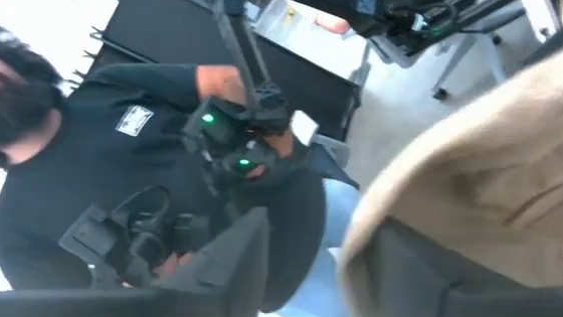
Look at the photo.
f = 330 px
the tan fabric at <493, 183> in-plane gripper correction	Right: 2.7 in, up: 0.2 in
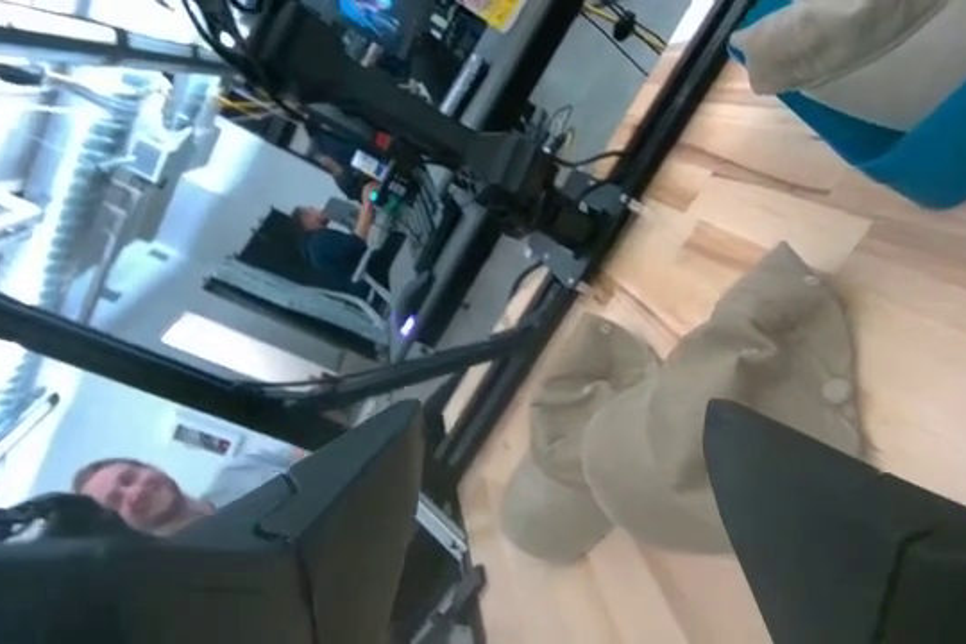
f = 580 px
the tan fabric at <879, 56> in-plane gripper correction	Right: 7.7 in, up: 3.3 in
